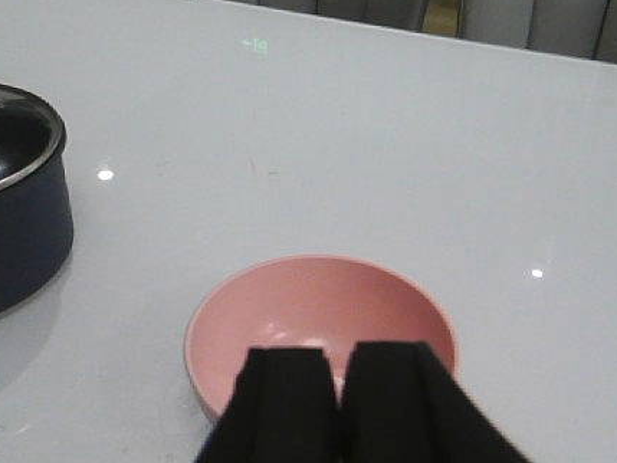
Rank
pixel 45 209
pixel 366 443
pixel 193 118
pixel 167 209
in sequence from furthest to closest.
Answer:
pixel 193 118, pixel 167 209, pixel 45 209, pixel 366 443

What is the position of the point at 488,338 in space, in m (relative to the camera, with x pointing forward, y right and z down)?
(0.442, 0.112, 0.067)

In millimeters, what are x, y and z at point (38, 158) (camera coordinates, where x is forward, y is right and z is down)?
(421, -159, -43)

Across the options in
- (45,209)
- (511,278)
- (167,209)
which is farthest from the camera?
(167,209)

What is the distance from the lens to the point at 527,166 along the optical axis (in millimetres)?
619

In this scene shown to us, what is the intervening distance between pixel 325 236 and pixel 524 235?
15.1cm

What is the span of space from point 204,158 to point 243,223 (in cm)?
10.2

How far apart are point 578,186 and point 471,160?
93 mm

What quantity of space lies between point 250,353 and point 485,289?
39.2 cm

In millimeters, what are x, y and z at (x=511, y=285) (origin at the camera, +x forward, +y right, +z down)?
(485, 139, 37)

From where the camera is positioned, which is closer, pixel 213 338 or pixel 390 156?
pixel 213 338

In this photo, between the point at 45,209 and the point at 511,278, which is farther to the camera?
the point at 511,278

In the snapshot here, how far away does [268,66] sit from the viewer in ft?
2.552

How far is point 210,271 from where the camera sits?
48.7cm

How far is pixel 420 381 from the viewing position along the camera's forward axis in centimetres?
9.9

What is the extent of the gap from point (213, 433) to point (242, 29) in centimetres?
83.1

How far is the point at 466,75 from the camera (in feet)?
2.554

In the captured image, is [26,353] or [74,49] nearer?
[26,353]

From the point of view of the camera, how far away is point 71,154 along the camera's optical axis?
1.992 ft

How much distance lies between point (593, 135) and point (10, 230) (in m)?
0.519

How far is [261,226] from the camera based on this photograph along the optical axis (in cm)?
53.1

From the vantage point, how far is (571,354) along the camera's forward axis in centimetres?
43.4

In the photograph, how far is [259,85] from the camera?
0.738 meters
